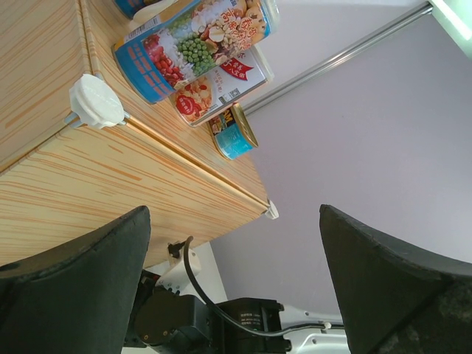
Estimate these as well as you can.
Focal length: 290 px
Judged by distance to the camera, the tall can seen at (195, 35) versus the blue can seen at (234, 139) is closer.
The vertical direction in the picture that takes the blue can seen at (234, 139) to the tall can seen at (195, 35) is up.
For the tall can seen at (195, 35) to line up with the gripper, a person would need to move it in this view to the right.
